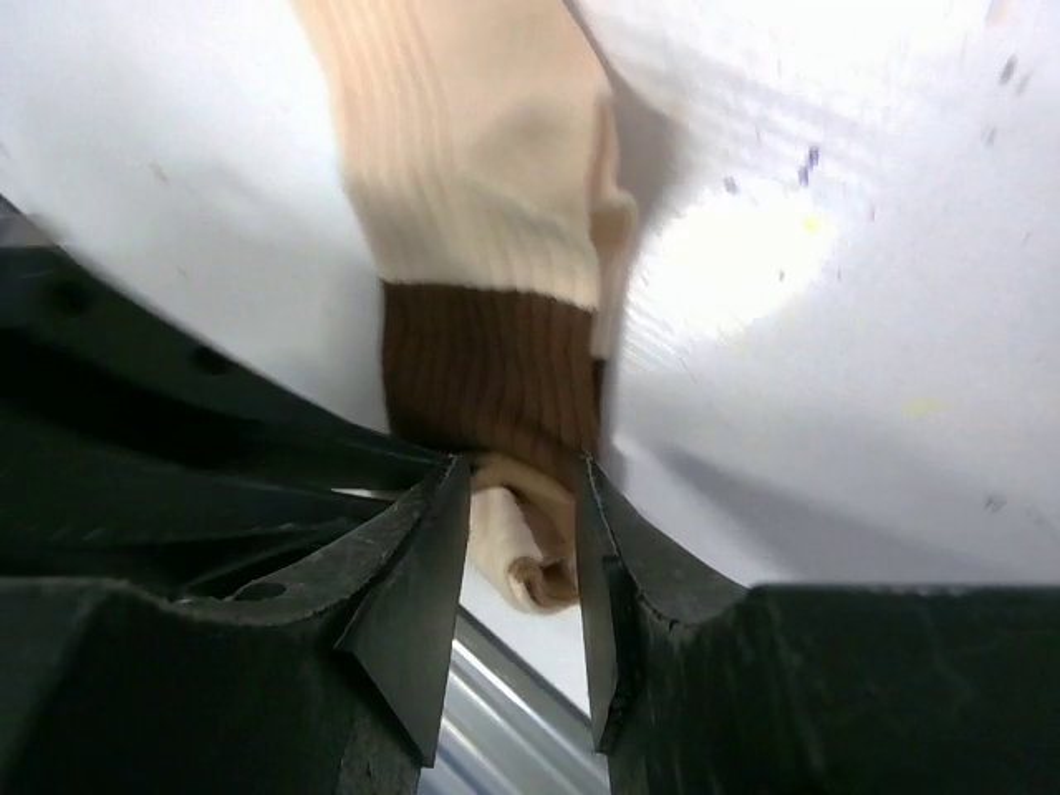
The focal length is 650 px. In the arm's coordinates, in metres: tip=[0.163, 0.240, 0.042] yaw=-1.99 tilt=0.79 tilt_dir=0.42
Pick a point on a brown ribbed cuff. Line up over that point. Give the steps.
Brown ribbed cuff: pixel (487, 371)
Going straight down, the gripper lands at: (587, 433)
Offset right in the picture ≈ -0.033 m
Offset up in the picture ≈ 0.010 m
Picture right, in the arm's axes = (cos(yaw), sin(yaw)) = (cos(-1.99), sin(-1.99)) = (-0.407, -0.913)
Picture up, in the arm's axes = (-sin(yaw), cos(yaw)) = (0.913, -0.407)
Move = offset right × picture right + offset up × picture up = -0.033 × (-0.407, -0.913) + 0.010 × (0.913, -0.407) = (0.023, 0.026) m
Target = tip + move = (0.163, 0.240) + (0.023, 0.026) = (0.186, 0.266) m
Distance to move = √(0.023² + 0.026²) = 0.035 m
Lined up to begin with (within 0.02 m)? 0.035 ≥ 0.02, so no
